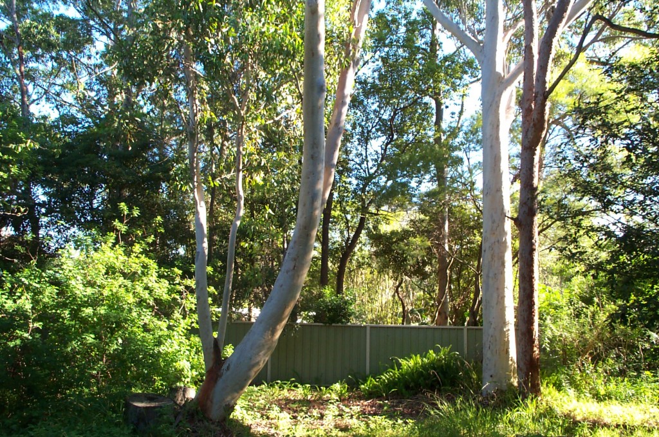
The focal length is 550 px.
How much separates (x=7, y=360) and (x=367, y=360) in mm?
8024

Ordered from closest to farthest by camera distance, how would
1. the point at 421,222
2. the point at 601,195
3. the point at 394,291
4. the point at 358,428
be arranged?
the point at 601,195 → the point at 358,428 → the point at 421,222 → the point at 394,291

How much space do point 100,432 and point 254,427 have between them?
2.49 metres

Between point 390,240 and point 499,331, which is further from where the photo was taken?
point 390,240

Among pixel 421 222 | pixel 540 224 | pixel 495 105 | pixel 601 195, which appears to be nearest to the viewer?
pixel 601 195

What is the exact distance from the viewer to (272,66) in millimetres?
8125

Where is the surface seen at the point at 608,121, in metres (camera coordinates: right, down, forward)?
(3.80, -1.32, 7.48)

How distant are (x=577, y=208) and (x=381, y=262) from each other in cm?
952

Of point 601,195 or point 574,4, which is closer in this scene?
point 601,195

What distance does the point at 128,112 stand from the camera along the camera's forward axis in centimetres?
1188

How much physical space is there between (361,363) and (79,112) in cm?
1104

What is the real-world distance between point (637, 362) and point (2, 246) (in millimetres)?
14216

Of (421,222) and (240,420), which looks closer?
(240,420)

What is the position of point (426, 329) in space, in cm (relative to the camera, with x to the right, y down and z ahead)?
(231, 264, 1302)

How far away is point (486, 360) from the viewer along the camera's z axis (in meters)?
9.45

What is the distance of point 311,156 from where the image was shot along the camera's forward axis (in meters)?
7.04

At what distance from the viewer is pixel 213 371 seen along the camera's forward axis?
7320 mm

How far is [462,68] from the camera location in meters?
16.3

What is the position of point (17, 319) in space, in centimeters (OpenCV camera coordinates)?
(-421, 136, 740)

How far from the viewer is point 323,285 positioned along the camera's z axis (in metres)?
15.6

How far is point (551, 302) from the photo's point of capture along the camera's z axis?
38.6ft

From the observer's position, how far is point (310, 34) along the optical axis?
6.98m

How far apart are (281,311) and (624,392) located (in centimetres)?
628
